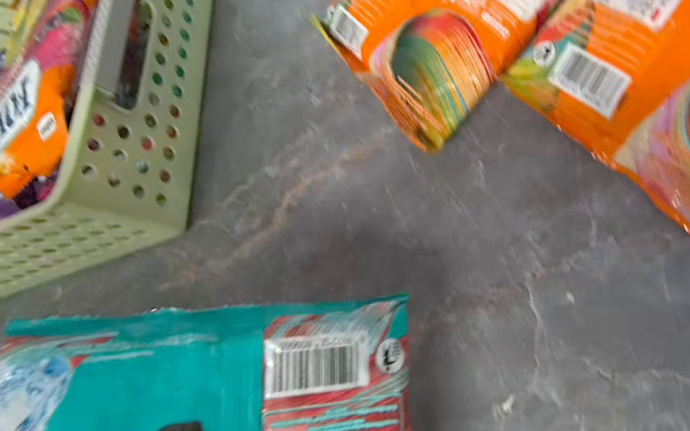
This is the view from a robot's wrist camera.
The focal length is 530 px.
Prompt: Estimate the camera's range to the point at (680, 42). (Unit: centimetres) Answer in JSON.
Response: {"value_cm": 19}

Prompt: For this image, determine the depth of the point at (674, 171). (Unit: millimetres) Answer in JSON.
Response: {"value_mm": 188}

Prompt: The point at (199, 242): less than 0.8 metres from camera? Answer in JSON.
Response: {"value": true}

